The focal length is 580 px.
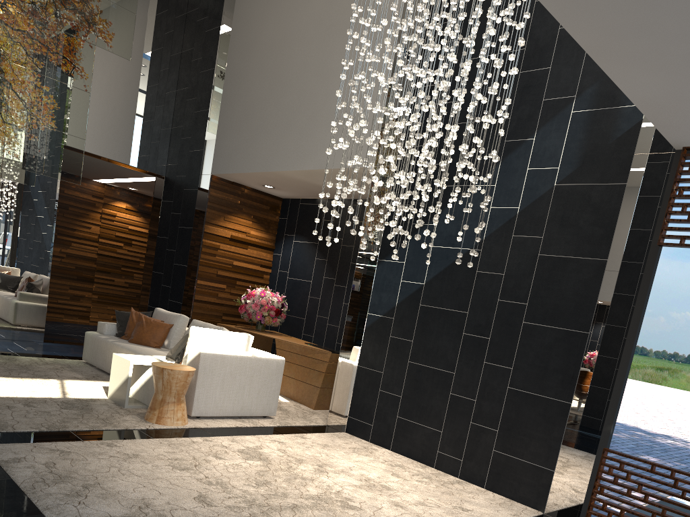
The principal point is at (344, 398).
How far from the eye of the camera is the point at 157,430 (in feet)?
16.4

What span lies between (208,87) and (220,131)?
815mm

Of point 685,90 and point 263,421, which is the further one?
point 263,421

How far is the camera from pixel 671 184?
13.2 feet

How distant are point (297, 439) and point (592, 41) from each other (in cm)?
384

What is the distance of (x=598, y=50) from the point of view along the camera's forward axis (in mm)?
2877

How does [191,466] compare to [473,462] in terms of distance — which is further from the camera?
[473,462]

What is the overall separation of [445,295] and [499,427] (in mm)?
1343

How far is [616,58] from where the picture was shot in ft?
9.59

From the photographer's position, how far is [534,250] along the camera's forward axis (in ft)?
15.7

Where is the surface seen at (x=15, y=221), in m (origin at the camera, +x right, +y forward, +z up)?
(-4.49, 7.91, 2.40)

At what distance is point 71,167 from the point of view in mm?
7391

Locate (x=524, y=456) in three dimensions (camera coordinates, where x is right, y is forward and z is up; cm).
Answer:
(149, 481, -49)

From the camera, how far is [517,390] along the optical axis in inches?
192

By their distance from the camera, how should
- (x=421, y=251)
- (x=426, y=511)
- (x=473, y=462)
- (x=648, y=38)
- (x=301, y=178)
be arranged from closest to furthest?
(x=648, y=38) < (x=426, y=511) < (x=473, y=462) < (x=421, y=251) < (x=301, y=178)

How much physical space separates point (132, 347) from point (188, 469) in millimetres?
3112

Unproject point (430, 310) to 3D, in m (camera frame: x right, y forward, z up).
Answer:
(0.81, 5.51, 0.83)

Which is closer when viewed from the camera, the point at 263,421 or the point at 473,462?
the point at 473,462

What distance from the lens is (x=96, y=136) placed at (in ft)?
27.4

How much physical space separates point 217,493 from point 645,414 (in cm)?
304

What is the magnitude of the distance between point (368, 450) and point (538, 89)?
3.45m

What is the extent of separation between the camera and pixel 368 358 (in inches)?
238

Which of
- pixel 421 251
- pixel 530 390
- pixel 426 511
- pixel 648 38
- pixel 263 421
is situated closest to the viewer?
pixel 648 38
